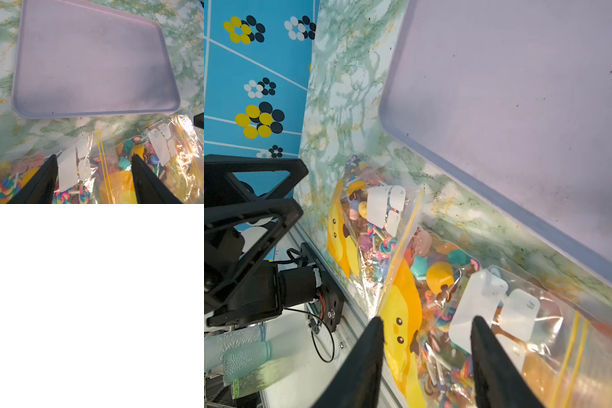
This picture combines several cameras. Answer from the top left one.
Q1. Under 0.1 meters from my fingertips to the ziploc bags at x=185, y=159?
a: No b: Yes
A1. a

